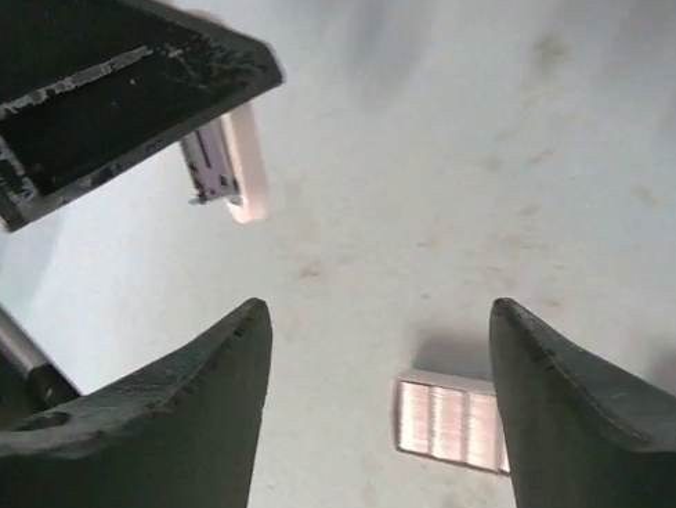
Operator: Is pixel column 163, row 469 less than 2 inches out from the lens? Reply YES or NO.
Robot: NO
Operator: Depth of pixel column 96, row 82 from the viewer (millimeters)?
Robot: 153 millimeters
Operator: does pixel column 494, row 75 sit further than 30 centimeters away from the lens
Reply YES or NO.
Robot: NO
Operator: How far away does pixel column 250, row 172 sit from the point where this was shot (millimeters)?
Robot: 189 millimeters
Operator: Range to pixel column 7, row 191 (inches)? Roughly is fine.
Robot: 5 inches
